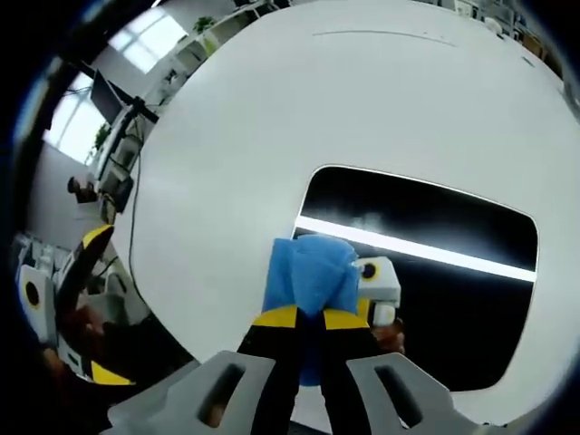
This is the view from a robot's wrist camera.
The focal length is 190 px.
the surface at (405, 232) z distance from camera	12.1 cm
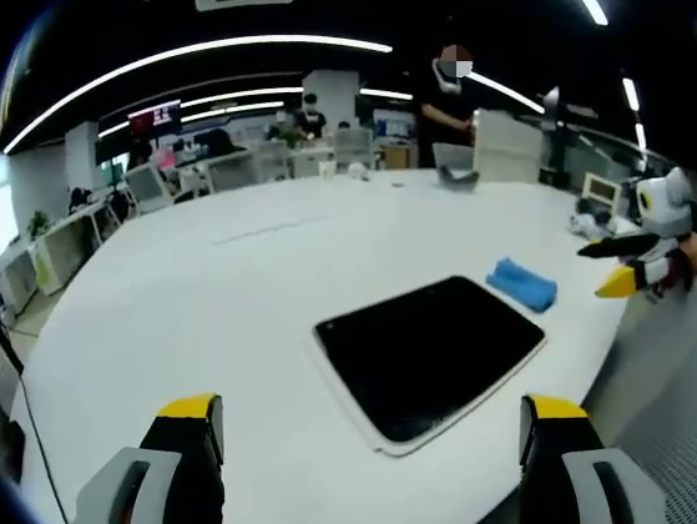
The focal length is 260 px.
the surface at (374, 478) z distance from camera	13.5 cm
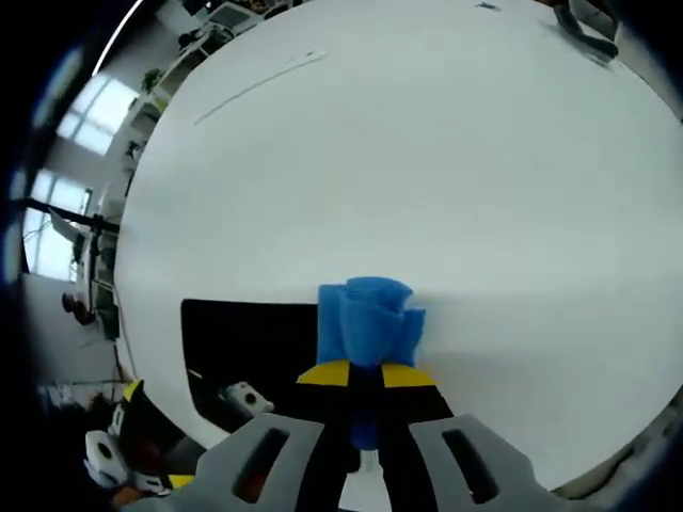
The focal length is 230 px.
the surface at (292, 94) z distance from camera	22.5 cm
